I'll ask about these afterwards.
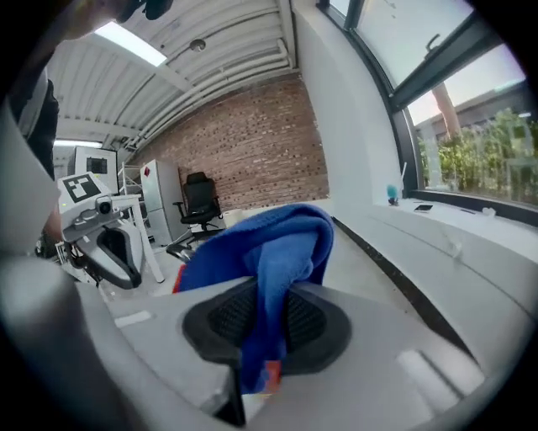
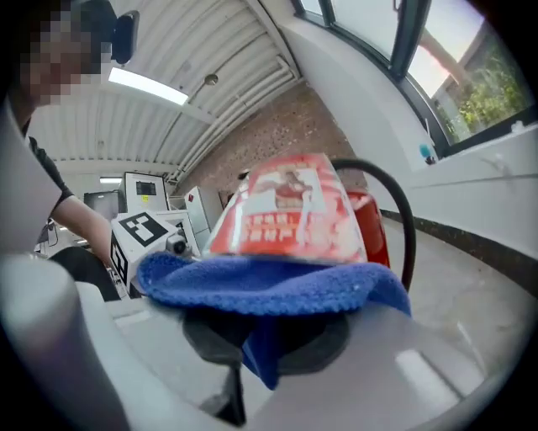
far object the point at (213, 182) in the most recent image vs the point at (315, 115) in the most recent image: the point at (213, 182) in the most recent image
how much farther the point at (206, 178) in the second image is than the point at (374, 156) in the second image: 198 centimeters
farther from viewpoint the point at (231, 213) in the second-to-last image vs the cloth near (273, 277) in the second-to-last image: the point at (231, 213) in the second-to-last image
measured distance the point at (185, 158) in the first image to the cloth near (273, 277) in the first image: 285 centimeters
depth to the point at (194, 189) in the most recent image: 225 centimeters
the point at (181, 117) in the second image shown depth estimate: 186 centimeters
